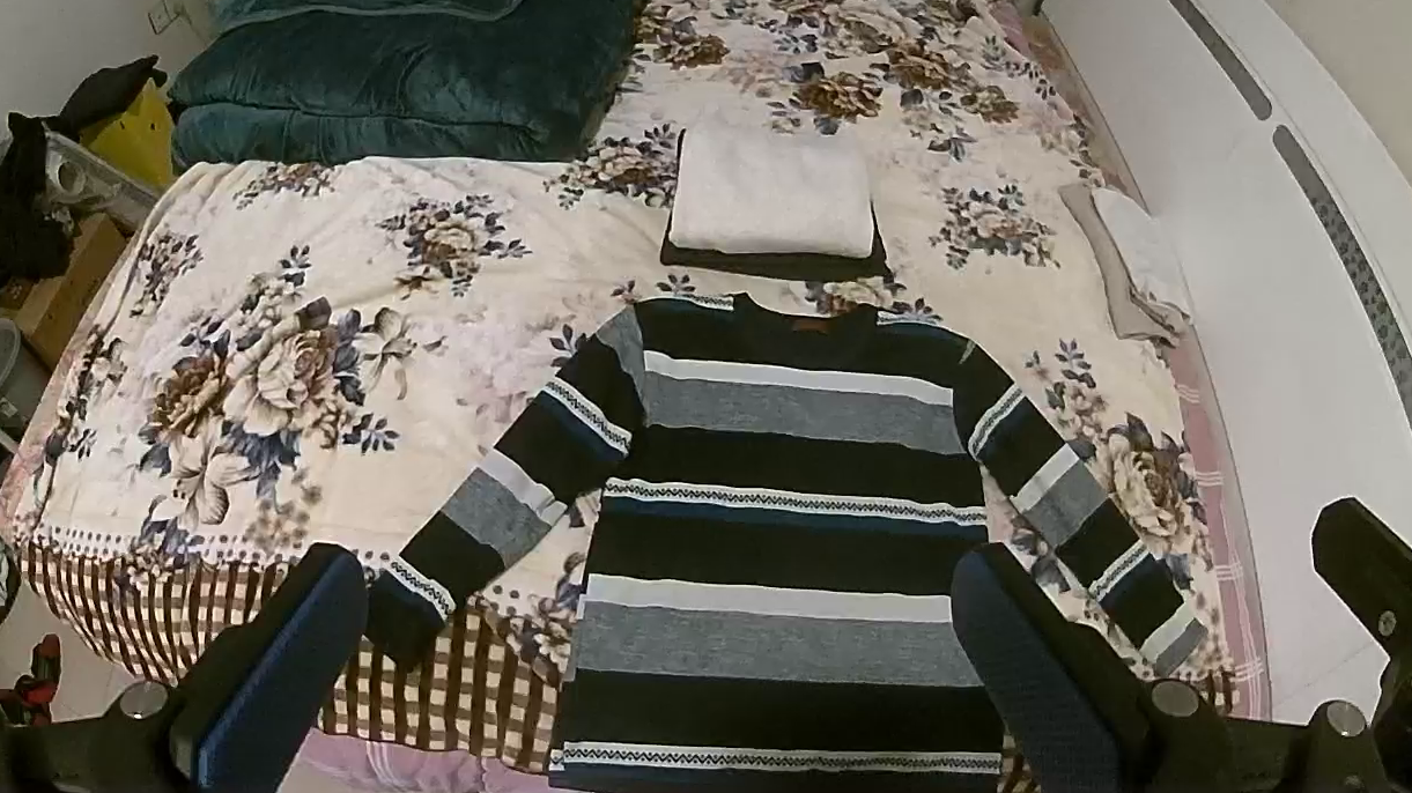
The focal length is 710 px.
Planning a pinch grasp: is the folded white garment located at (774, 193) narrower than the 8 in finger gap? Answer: Nope.
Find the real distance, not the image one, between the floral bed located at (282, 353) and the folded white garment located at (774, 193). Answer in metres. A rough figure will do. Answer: It's about 0.68 m.
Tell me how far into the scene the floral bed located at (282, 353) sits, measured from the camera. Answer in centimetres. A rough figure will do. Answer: That's 84 cm.
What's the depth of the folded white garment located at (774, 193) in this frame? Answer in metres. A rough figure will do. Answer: Close to 0.92 m.
